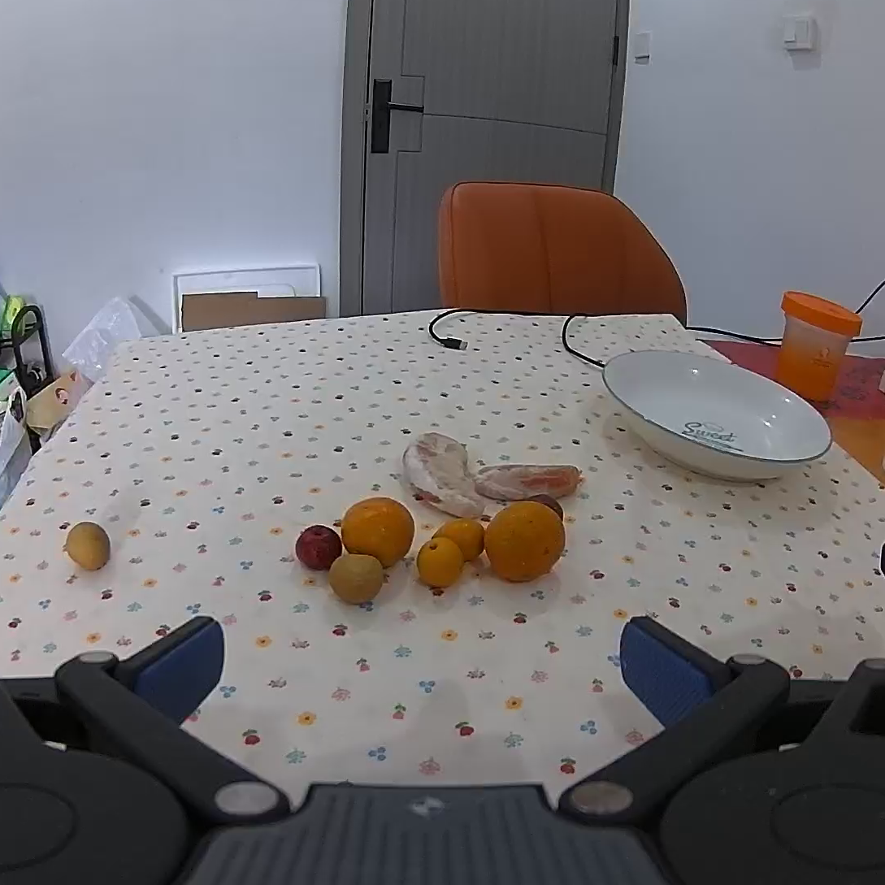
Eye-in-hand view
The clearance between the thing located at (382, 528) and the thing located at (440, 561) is 0.4 inches.
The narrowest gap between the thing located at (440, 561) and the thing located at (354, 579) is 0.8 inches.
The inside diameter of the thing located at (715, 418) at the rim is 7.8 inches.
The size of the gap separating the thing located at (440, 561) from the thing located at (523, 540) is 0.5 inches.
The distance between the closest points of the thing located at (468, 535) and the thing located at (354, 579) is 1.8 inches.
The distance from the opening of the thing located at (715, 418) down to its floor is 1.3 inches.
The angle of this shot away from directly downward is 61 degrees.
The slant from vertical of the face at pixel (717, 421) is 86 degrees.
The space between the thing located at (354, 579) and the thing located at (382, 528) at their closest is 0.5 inches.
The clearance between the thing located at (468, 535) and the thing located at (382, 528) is 0.6 inches.
